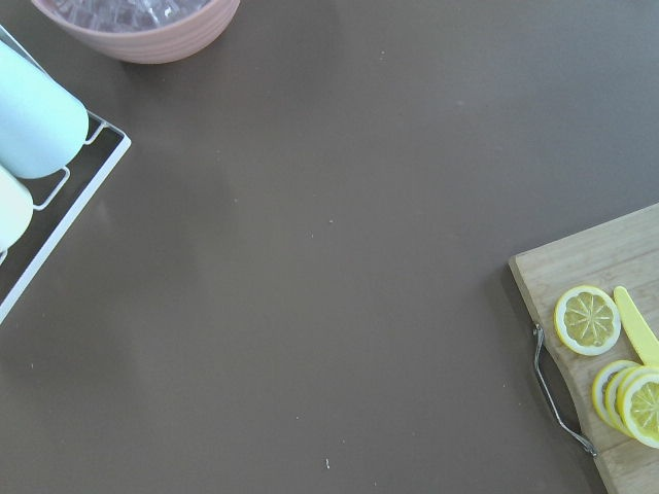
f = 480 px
Input: At what distance from the camera does the point at (210, 416) appear? A rough figure will do.
Output: I'd estimate 406mm.
Input: Is the point at (636, 322) less than 600mm from the camera? True or false?
Output: True.
Input: Estimate depth: the point at (530, 245). A rough figure will do.
Output: Somewhere near 448mm.
